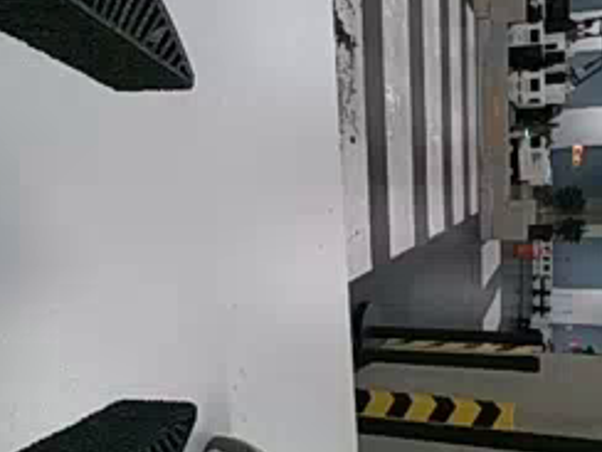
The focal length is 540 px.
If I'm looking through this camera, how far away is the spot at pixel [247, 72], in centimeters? Approximately 42.8 cm.
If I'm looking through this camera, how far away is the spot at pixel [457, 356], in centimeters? Approximately 213.6 cm.
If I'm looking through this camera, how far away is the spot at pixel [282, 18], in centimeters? Approximately 47.5 cm.
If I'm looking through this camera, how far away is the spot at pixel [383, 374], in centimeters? Approximately 254.1 cm.
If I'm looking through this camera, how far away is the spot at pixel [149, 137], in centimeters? Approximately 33.6 cm.
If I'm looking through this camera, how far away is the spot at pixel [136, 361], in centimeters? Approximately 32.3 cm.
